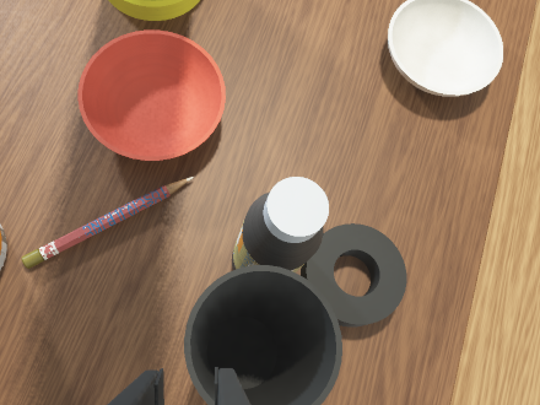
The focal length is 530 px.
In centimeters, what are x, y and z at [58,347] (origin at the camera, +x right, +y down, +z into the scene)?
(-13.9, 9.6, 33.5)

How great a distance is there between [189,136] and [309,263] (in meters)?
0.126

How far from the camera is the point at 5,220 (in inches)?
13.99

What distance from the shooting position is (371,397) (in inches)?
14.02

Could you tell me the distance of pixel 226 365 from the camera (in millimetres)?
344

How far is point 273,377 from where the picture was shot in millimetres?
336

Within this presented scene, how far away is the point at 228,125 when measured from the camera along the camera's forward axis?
1.321 feet

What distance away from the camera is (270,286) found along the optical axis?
0.930 ft

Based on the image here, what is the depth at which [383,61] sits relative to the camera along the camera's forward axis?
44.0cm

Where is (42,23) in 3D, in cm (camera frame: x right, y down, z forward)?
(-17.9, -14.1, 40.7)

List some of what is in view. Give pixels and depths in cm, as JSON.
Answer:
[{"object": "cup", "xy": [265, 341], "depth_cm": 35.3}, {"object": "bowl", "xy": [151, 95], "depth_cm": 39.7}, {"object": "pencil", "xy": [101, 223], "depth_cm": 35.6}, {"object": "bottle", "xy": [282, 226], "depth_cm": 25.0}]

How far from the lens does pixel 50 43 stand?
0.402m
